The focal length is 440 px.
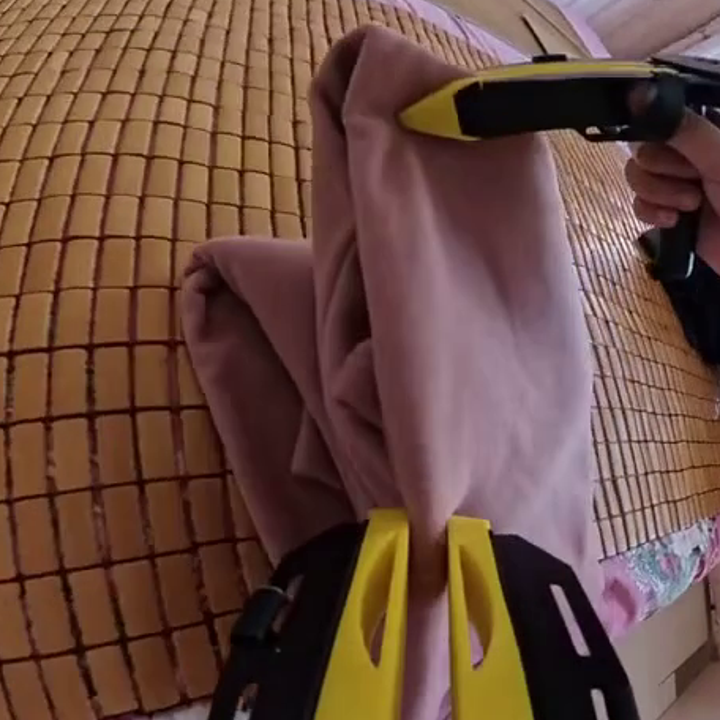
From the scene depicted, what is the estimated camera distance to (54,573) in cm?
16.7

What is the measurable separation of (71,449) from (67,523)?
36 mm

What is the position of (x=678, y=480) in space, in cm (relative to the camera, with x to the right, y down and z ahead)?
(39.4, 12.6, 44.3)

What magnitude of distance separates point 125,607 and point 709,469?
0.709 meters

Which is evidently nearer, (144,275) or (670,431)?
(144,275)

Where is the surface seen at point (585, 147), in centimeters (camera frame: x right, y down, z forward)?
(36.9, -40.7, 71.0)

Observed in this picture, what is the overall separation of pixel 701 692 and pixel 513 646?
176.5cm

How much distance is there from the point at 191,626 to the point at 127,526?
57mm

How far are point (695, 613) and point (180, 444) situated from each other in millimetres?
1765

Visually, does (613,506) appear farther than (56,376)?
Yes

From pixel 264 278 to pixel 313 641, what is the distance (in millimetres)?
181

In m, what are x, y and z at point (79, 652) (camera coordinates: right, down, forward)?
(-0.138, 0.118, 0.154)

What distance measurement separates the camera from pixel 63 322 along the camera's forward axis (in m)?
0.221

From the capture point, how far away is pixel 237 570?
0.203 metres

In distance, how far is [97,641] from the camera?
16.0 cm

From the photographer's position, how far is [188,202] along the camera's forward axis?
11.19 inches

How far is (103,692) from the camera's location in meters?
0.149

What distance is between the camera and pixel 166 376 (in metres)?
0.233

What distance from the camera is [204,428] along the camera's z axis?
0.228 m

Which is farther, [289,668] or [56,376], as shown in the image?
[56,376]

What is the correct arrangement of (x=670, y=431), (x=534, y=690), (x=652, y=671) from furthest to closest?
(x=652, y=671) → (x=670, y=431) → (x=534, y=690)

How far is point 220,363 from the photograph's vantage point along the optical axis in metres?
0.229

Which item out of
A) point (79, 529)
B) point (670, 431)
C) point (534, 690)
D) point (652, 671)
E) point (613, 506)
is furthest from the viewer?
point (652, 671)
